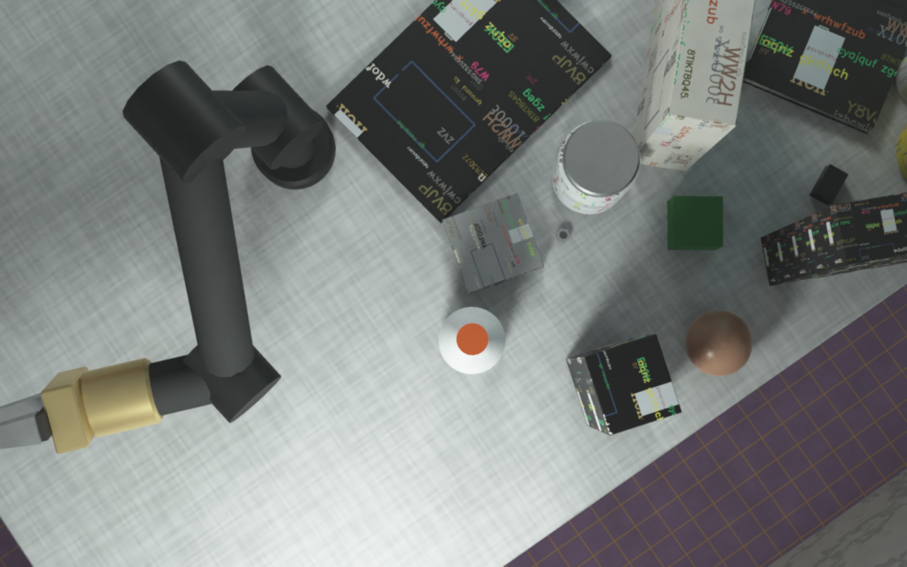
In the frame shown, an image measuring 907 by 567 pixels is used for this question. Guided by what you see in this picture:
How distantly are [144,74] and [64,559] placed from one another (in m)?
0.51

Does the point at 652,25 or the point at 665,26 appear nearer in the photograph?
the point at 665,26

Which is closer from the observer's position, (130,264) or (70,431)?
(70,431)

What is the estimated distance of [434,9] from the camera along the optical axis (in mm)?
1395

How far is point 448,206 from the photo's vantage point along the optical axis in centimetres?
138.2

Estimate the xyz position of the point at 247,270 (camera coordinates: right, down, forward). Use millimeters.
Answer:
(-214, -14, 1390)

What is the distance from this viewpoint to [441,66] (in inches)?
54.78

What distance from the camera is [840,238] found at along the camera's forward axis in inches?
43.73

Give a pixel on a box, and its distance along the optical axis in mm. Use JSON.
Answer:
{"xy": [623, 385], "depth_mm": 1168}

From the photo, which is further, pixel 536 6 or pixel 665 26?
pixel 536 6

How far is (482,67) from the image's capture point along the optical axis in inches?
54.77

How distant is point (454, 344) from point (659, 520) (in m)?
0.93

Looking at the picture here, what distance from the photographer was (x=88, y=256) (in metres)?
1.39

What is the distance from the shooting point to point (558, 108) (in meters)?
1.39

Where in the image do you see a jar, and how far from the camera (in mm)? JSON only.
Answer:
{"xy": [595, 166], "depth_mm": 1264}

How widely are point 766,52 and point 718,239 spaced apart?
205 millimetres

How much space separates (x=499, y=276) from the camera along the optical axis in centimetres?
136.1

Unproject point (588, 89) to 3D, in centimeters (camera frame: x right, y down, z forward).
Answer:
(14.1, -20.3, 140.0)

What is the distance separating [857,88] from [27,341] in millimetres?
897
